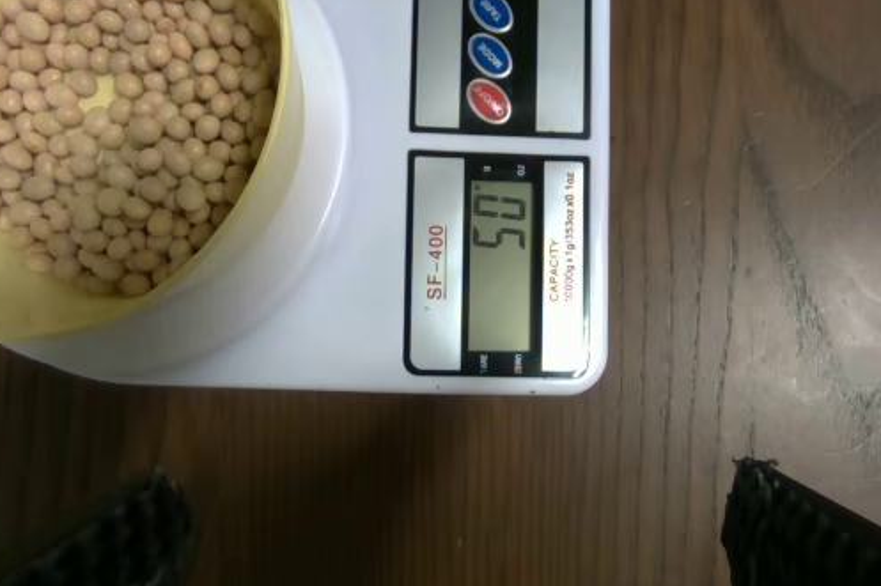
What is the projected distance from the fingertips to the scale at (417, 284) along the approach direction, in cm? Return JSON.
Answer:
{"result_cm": 8.8}
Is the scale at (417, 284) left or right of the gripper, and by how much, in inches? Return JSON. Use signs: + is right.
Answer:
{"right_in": -0.5}
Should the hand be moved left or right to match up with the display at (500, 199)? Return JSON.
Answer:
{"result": "right"}
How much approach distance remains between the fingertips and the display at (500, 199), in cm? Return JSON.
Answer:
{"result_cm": 10.1}
